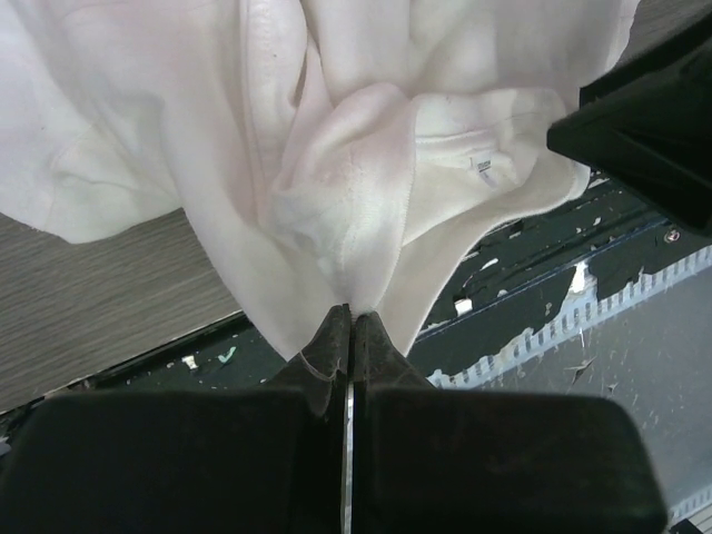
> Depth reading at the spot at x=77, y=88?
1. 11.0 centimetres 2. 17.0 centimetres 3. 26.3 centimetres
2
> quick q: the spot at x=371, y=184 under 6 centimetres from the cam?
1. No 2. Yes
1
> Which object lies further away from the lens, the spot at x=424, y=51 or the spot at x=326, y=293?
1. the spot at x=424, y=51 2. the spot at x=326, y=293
1
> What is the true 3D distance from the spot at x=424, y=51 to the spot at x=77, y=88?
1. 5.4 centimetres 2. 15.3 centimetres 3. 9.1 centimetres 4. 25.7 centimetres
2
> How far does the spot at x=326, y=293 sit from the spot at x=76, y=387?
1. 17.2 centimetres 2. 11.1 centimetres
1
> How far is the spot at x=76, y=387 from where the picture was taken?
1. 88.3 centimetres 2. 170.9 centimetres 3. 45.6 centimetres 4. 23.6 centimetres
4
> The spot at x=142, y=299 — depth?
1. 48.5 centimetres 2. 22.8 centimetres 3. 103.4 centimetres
2
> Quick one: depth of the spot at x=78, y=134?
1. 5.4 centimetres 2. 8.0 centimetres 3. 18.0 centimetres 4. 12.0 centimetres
3
